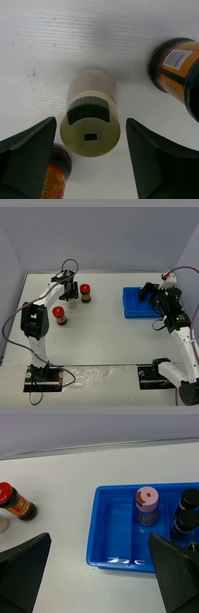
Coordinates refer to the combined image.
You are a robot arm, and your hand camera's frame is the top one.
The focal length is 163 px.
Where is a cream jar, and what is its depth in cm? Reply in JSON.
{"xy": [90, 139], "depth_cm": 12.6}
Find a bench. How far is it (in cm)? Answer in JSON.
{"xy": [7, 62], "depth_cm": 20.8}
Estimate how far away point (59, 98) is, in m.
0.23
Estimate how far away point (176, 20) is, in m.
0.19
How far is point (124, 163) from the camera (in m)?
0.27
